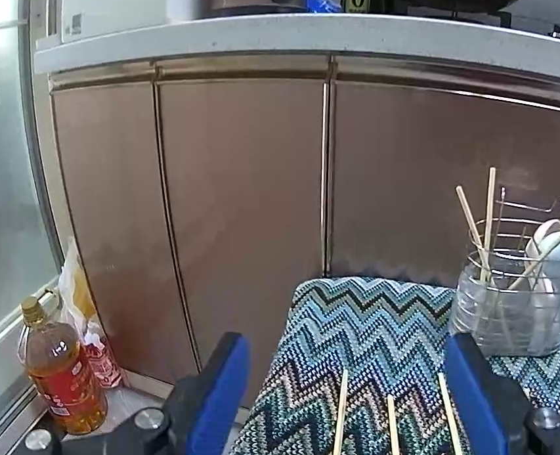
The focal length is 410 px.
### I'd like the distance from the camera to the point at [453, 264]. Measure in centimetres.
50.4 cm.

### Depth estimate for the point at [35, 343], please. Measure in centimetres.
72.0 cm.

### delta depth the point at [196, 116] vs the point at [320, 425]? Measure in centimetres.
21.8 cm.

